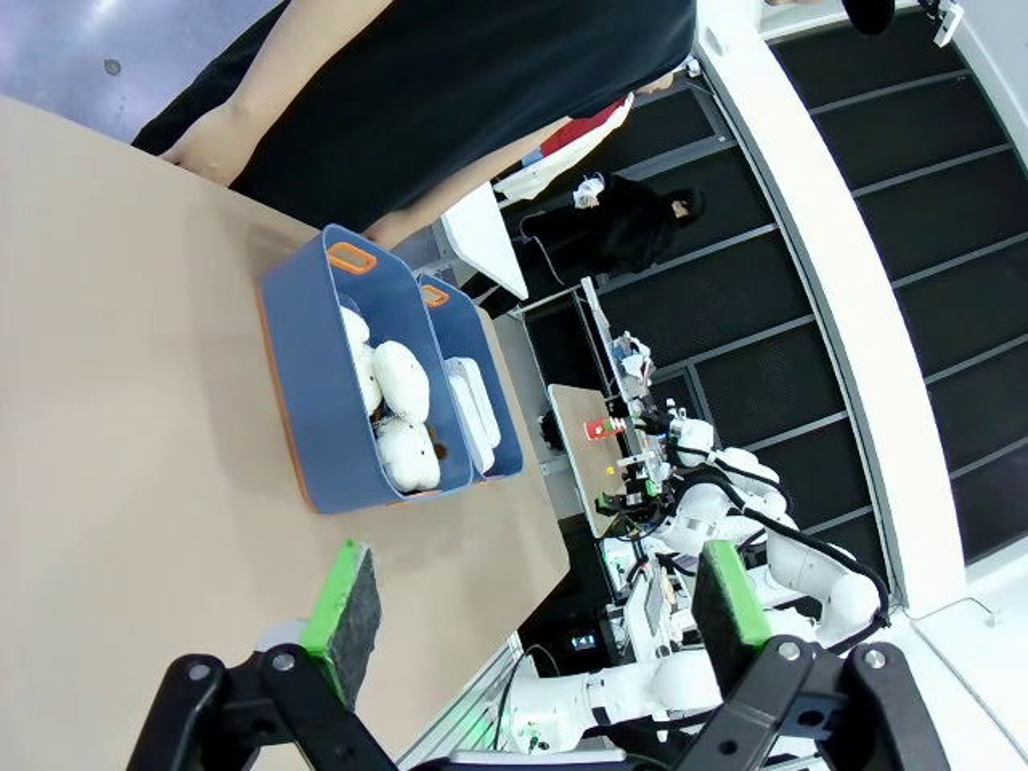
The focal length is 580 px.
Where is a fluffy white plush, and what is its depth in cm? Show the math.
Position in the image: (402, 376)
Endpoints: (385, 341), (420, 422)
Span in the image = √((420 − 385)² + (422 − 341)²) = 88 px
True span ≈ 9.7 cm
Depth = focal length × true span / span in the image = 580 × 9.7 / 88 = 63.9 cm
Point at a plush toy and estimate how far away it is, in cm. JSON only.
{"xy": [405, 448], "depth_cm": 62.2}
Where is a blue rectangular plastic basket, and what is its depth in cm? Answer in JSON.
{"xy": [333, 445], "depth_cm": 49.3}
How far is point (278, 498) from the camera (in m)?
0.478
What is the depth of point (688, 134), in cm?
460.6
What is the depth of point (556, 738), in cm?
98.3
